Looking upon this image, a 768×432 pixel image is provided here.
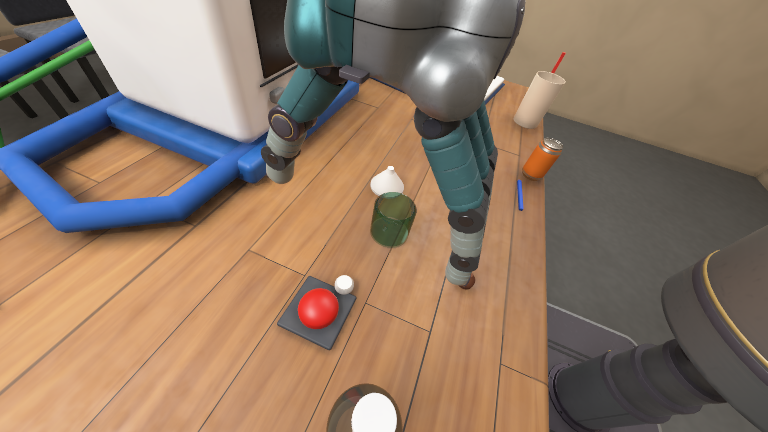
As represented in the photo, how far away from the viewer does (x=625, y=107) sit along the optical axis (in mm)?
2696

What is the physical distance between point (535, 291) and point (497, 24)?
0.581 meters

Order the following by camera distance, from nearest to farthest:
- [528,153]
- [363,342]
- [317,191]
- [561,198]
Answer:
[363,342] → [317,191] → [528,153] → [561,198]

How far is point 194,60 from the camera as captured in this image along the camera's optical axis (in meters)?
0.538

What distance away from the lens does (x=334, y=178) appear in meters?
0.732

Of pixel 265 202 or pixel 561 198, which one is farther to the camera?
pixel 561 198

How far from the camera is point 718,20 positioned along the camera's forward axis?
2121 mm

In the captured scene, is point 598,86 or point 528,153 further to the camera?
point 598,86

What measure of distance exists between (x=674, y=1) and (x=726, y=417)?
280.8 cm

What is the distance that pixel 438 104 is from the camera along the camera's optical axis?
0.498ft

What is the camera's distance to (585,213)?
196.0cm

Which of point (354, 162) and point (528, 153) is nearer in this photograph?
point (354, 162)

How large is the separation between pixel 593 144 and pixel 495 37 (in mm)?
3223

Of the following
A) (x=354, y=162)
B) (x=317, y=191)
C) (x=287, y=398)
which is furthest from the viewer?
(x=354, y=162)

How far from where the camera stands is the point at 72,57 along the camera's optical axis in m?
0.717

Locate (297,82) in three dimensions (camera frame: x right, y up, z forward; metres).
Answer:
(-0.071, 0.109, 0.226)

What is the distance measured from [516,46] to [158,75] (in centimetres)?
305.4

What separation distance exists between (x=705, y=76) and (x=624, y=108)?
0.537m

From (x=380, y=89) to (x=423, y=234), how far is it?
28.49 inches

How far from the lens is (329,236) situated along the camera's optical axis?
0.609 meters

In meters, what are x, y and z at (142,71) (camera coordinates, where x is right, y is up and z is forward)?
(-0.536, 0.321, 0.613)

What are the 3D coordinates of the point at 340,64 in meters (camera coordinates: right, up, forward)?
(-0.025, 0.086, 0.156)

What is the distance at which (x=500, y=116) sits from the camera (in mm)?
1103
